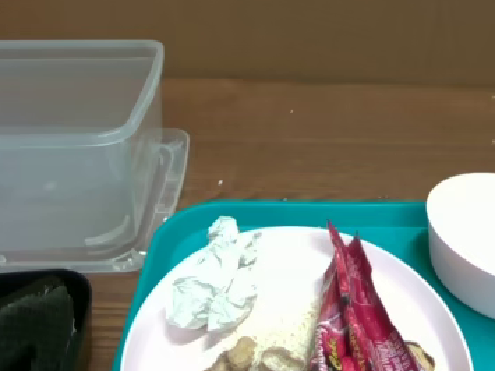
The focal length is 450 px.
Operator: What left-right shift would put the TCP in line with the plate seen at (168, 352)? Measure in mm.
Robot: 67 mm left
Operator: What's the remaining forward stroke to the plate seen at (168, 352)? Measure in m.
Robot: 0.10 m
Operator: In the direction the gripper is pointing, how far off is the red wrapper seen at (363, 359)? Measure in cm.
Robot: 8 cm
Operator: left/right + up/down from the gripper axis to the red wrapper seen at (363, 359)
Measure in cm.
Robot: 4 cm right, 12 cm down
